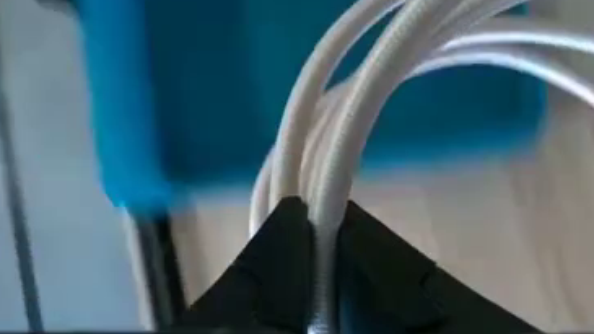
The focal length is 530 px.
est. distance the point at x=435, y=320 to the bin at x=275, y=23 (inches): 12
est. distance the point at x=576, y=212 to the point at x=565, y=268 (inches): 1
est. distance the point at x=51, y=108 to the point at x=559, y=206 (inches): 66
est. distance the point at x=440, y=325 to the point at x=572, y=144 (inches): 10
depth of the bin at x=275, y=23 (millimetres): 342
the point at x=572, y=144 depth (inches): 11
